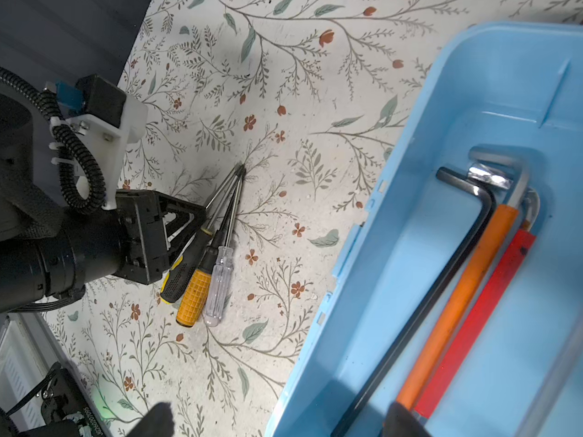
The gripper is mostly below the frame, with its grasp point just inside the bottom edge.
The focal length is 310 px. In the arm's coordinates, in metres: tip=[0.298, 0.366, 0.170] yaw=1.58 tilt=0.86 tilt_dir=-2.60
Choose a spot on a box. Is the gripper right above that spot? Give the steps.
Box: at (473, 96)
Where the gripper would land: (380, 365)
Offset right in the picture ~ 0.078 m
Offset up in the picture ~ 0.162 m
Picture right, in the arm's axes = (cos(yaw), sin(yaw)) = (cos(1.58), sin(1.58)) = (-0.009, 1.000)
Picture up, in the arm's axes = (-sin(yaw), cos(yaw)) = (-1.000, -0.009)
Move = offset right * picture right + offset up * picture up = 0.078 * (-0.009, 1.000) + 0.162 * (-1.000, -0.009) = (-0.163, 0.077) m
Target = tip + move = (0.298, 0.366) + (-0.163, 0.077) = (0.135, 0.443) m
Length of the move = sqrt((-0.163)**2 + 0.077**2) = 0.180 m
Lined up (within 0.02 m)? 0.180 >= 0.02, so no
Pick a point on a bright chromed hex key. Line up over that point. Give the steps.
Bright chromed hex key: at (490, 177)
Where the gripper would land: (380, 365)
Offset right in the picture ~ 0.082 m
Offset up in the picture ~ 0.113 m
Picture right, in the arm's axes = (cos(yaw), sin(yaw)) = (cos(1.58), sin(1.58)) = (-0.009, 1.000)
Picture up, in the arm's axes = (-sin(yaw), cos(yaw)) = (-1.000, -0.009)
Move = offset right * picture right + offset up * picture up = 0.082 * (-0.009, 1.000) + 0.113 * (-1.000, -0.009) = (-0.114, 0.081) m
Target = tip + move = (0.298, 0.366) + (-0.114, 0.081) = (0.184, 0.447) m
Length of the move = sqrt((-0.114)**2 + 0.081**2) = 0.140 m
Lined up to begin with (within 0.02 m)? 0.140 >= 0.02, so no
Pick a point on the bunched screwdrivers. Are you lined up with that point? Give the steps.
Bunched screwdrivers: at (202, 271)
Where the gripper would land: (380, 365)
Offset right in the picture ~ -0.164 m
Offset up in the picture ~ 0.076 m
Picture right, in the arm's axes = (cos(yaw), sin(yaw)) = (cos(1.58), sin(1.58)) = (-0.009, 1.000)
Picture up, in the arm's axes = (-sin(yaw), cos(yaw)) = (-1.000, -0.009)
Move = offset right * picture right + offset up * picture up = -0.164 * (-0.009, 1.000) + 0.076 * (-1.000, -0.009) = (-0.075, -0.165) m
Target = tip + move = (0.298, 0.366) + (-0.075, -0.165) = (0.223, 0.201) m
Length of the move = sqrt((-0.075)**2 + (-0.165)**2) = 0.181 m
Lined up (within 0.02 m)? 0.181 >= 0.02, so no
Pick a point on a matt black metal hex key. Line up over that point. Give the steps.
Matt black metal hex key: at (425, 300)
Where the gripper would land: (380, 365)
Offset right in the picture ~ 0.034 m
Offset up in the picture ~ 0.041 m
Picture right, in the arm's axes = (cos(yaw), sin(yaw)) = (cos(1.58), sin(1.58)) = (-0.009, 1.000)
Picture up, in the arm's axes = (-sin(yaw), cos(yaw)) = (-1.000, -0.009)
Move = offset right * picture right + offset up * picture up = 0.034 * (-0.009, 1.000) + 0.041 * (-1.000, -0.009) = (-0.041, 0.034) m
Target = tip + move = (0.298, 0.366) + (-0.041, 0.034) = (0.257, 0.400) m
Length of the move = sqrt((-0.041)**2 + 0.034**2) = 0.053 m
Lined up to begin with (within 0.02 m)? 0.053 >= 0.02, so no
